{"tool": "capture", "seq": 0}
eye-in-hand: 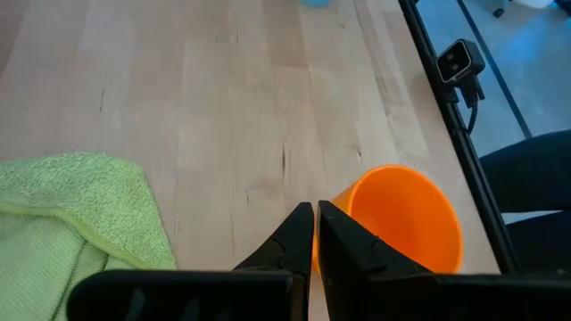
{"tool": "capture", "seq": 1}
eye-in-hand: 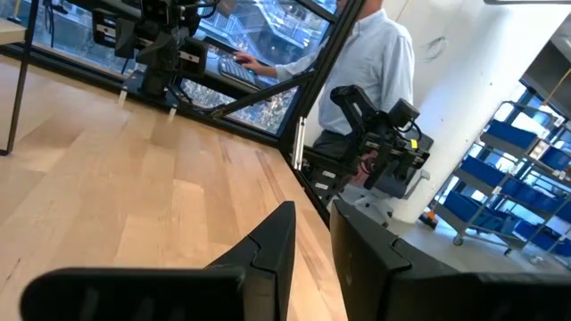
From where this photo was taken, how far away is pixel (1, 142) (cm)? 33.2
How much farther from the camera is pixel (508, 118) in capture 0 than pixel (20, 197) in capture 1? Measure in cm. 141.0
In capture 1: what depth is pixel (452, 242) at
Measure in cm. 329.5
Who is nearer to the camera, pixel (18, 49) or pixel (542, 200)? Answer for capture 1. pixel (18, 49)
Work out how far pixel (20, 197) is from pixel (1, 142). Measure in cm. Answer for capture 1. 10.6
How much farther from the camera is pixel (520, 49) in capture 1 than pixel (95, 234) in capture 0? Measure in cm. 273.4
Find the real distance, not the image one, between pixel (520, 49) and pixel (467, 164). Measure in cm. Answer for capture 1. 130.9
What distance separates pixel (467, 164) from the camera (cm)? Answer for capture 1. 344.4
